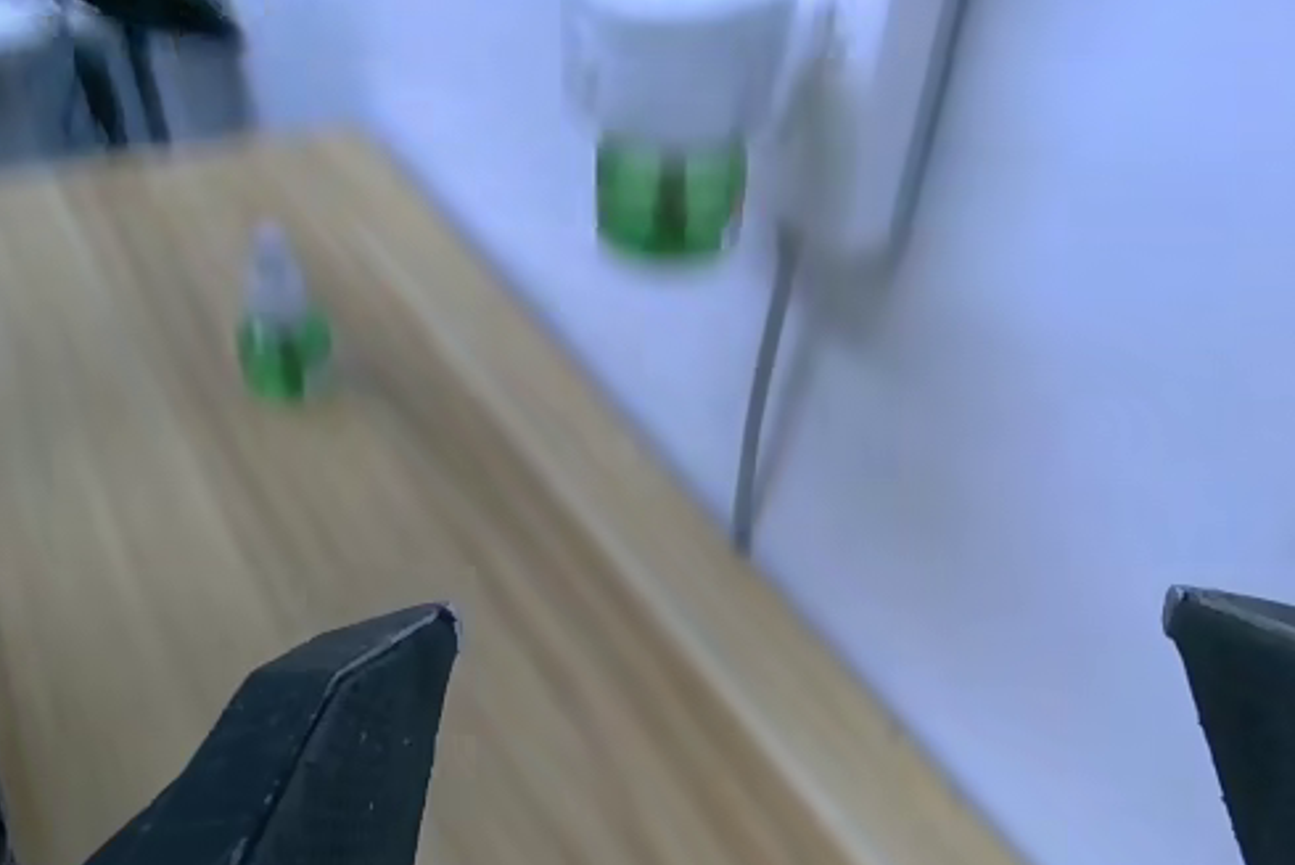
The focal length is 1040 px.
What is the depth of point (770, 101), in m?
0.27
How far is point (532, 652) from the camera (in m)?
0.43
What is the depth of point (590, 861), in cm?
36.7
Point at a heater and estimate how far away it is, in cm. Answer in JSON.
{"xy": [672, 17], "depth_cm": 25.0}
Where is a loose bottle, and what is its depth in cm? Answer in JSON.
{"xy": [284, 339], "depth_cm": 49.6}
